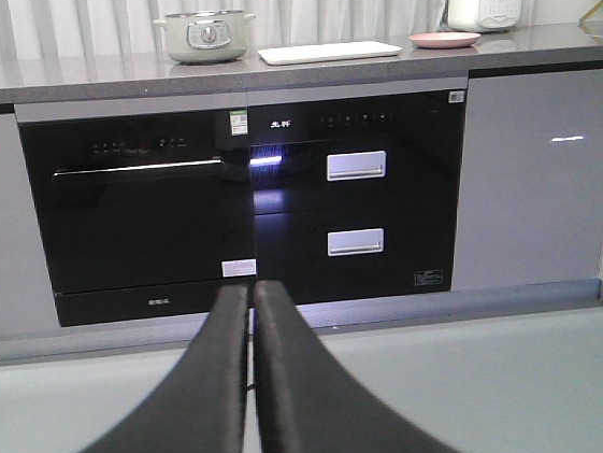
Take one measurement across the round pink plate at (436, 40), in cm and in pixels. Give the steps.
Physical size ≈ 18.1 cm
Edge pixels: (410, 40), (477, 40)
Apparent size = 477 − 410 = 67 px
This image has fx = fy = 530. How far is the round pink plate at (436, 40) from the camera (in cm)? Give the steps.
Depth = focal length × physical size ÷ apparent size = 530 × 18.1 ÷ 67 = 143.2 cm
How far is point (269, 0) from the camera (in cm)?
187.5
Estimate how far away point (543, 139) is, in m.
1.47
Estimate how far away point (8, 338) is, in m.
1.57
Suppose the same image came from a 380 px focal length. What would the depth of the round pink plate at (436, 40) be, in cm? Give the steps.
Depth = focal length × physical size ÷ apparent size = 380 × 18.1 ÷ 67 = 102.7 cm
